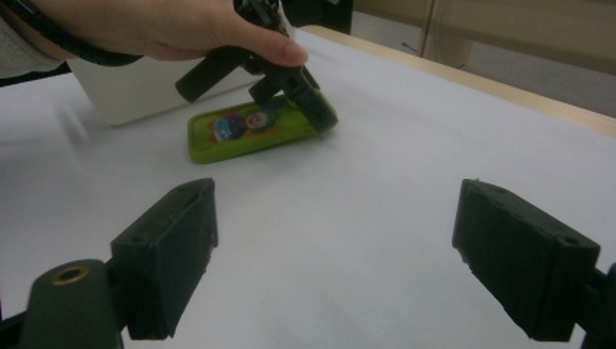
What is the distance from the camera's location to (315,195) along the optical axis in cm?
26.8

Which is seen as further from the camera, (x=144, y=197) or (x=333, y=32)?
(x=333, y=32)

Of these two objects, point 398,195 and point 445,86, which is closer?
point 398,195

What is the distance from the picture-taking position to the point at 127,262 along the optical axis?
0.063 meters

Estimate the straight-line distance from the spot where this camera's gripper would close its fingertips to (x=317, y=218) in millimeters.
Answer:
139

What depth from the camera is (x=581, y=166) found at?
0.290 m

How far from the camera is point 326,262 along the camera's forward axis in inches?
8.59

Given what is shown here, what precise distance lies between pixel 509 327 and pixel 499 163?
0.163m

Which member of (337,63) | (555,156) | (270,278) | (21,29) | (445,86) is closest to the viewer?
(270,278)

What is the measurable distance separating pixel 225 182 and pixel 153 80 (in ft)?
0.532

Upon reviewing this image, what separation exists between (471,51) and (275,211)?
2.387 metres

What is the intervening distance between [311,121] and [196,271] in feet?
0.756

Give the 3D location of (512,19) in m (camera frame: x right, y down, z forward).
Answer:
(0.936, -0.707, 1.435)

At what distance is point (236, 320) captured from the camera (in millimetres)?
189

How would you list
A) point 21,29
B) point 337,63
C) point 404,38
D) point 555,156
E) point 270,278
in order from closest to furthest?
point 270,278 < point 21,29 < point 555,156 < point 337,63 < point 404,38

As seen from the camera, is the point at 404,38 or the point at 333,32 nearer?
the point at 333,32

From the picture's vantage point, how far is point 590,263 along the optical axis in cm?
6.5

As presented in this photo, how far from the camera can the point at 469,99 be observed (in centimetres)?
39.0

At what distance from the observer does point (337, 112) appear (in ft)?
1.217

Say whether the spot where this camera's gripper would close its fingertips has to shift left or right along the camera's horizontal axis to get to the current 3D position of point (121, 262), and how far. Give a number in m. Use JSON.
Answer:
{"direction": "left", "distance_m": 0.046}

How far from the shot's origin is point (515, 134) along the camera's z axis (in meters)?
0.331

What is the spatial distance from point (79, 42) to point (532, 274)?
29.9cm

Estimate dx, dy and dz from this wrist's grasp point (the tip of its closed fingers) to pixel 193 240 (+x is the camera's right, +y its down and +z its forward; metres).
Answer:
(-0.038, 0.010, -0.032)

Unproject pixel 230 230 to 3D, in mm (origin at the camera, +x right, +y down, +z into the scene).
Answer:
(-59, 43, 241)

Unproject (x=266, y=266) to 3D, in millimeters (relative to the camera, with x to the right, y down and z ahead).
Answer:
(-28, 64, 216)

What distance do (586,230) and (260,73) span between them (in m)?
0.304

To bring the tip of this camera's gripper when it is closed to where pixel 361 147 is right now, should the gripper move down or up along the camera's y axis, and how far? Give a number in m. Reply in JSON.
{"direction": "up", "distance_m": 0.033}
